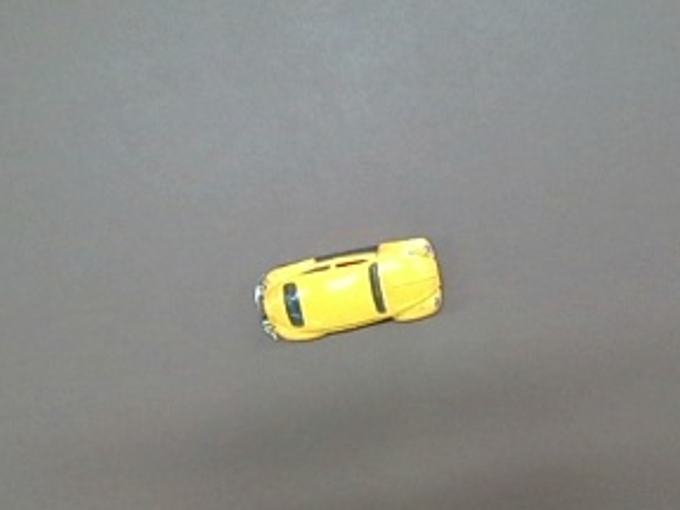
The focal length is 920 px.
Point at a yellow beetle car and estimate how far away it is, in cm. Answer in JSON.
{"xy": [348, 289], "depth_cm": 53.4}
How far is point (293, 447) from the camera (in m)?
0.580
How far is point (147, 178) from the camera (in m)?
0.549
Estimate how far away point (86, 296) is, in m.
0.564
